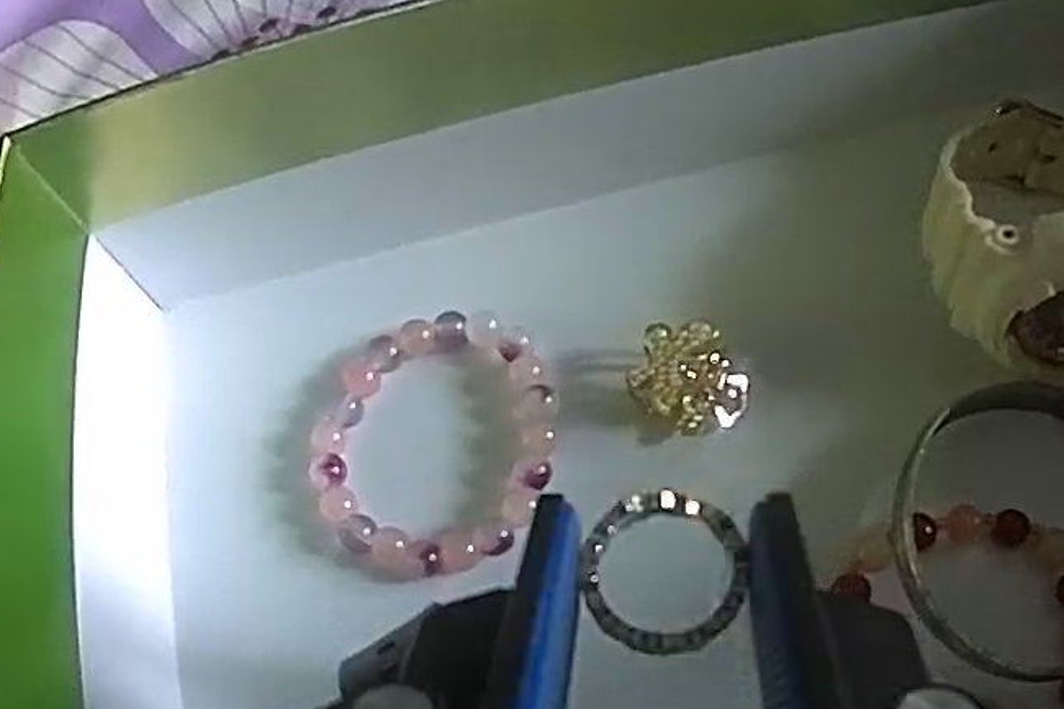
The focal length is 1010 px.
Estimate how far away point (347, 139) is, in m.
0.198
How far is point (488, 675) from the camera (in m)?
0.087
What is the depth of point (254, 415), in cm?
21.4
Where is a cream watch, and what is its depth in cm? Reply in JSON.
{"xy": [1063, 244], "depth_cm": 17.6}
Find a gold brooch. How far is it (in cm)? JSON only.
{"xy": [689, 385], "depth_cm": 20.4}
